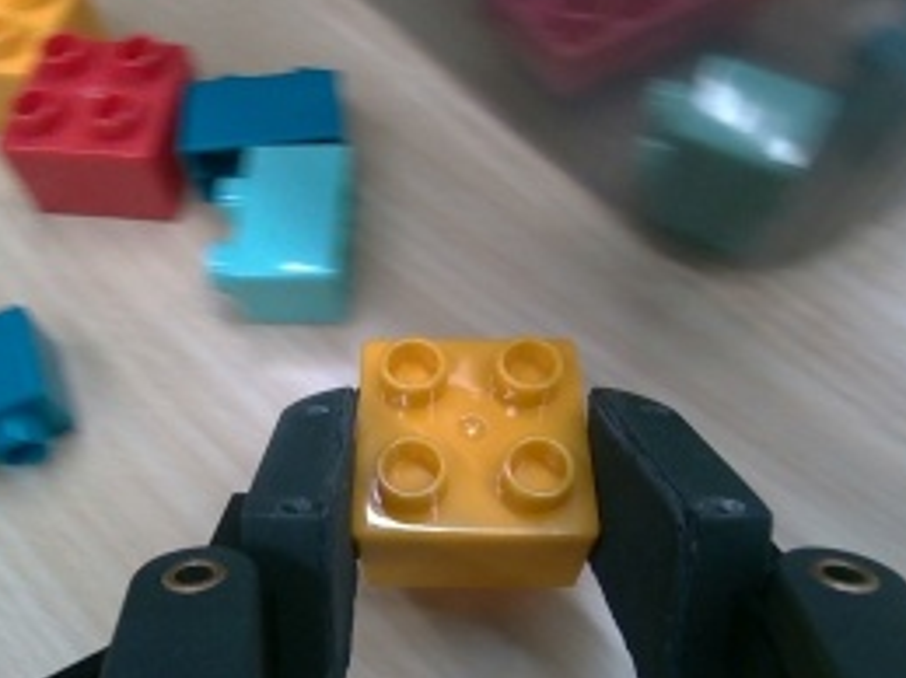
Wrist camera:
If the robot picked up the red brick located at 92,120, it would carry it to the light-teal brick located at 285,232 by moving it to the right in the frame.
In image terms, the vertical direction the orange brick located at 470,463 must move to reach the red brick located at 92,120 is up.
The horizontal direction the light-teal brick located at 285,232 must move in the image to reach the orange brick located at 470,463 is right.
the depth move for the orange brick located at 470,463 to reach the red brick located at 92,120, relative to the camera, is farther
